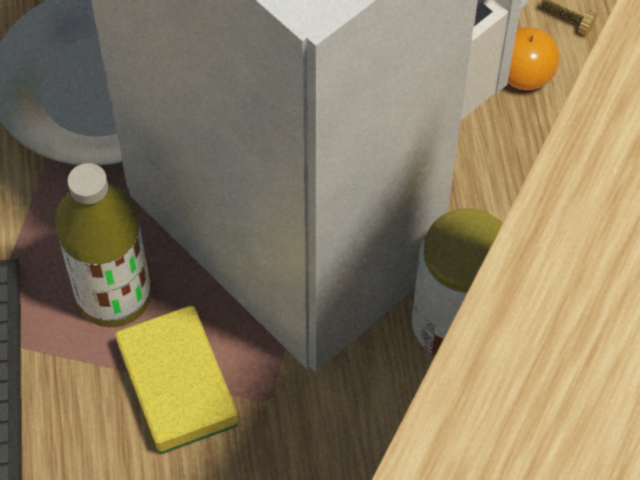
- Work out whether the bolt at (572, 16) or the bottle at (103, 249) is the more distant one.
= bolt
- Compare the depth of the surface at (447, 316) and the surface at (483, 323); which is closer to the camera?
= surface at (483, 323)
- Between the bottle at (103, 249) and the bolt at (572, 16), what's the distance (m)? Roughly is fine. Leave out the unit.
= 0.5
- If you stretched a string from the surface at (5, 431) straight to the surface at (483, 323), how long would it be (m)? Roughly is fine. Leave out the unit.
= 0.7
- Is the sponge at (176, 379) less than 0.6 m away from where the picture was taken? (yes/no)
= No
